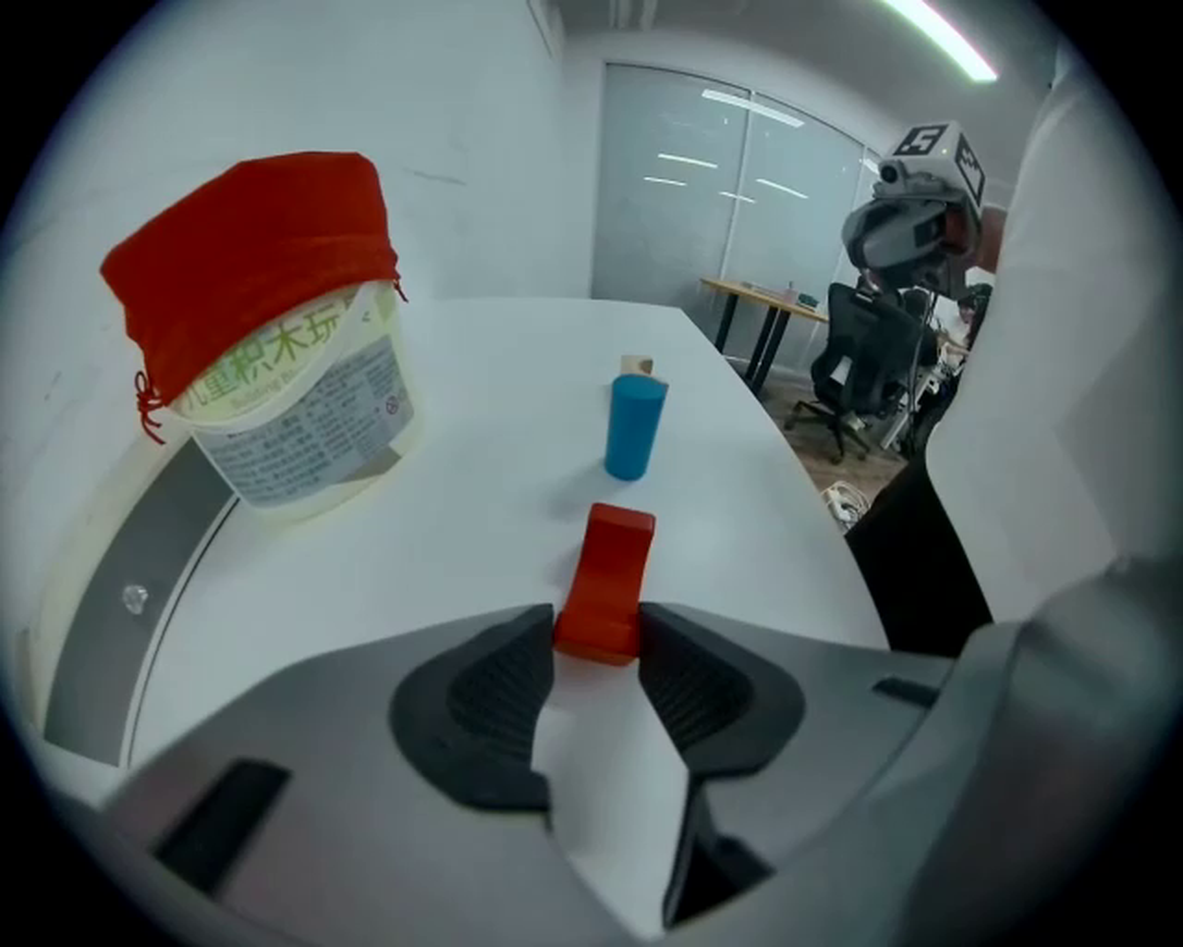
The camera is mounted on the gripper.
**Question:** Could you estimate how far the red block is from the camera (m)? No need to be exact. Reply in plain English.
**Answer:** From where the picture was taken, the red block is about 0.12 m away.

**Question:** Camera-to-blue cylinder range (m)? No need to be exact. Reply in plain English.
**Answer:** Looking through the camera, the blue cylinder is about 0.14 m away.

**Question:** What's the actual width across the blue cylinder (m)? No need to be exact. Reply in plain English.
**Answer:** The blue cylinder is roughly 0.03 m across.

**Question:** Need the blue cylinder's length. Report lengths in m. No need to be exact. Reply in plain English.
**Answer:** Measured along its longest side, the blue cylinder is about 0.06 m.

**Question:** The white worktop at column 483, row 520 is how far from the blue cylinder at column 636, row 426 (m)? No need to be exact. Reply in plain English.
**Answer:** The blue cylinder and the white worktop are 0.10 m apart.

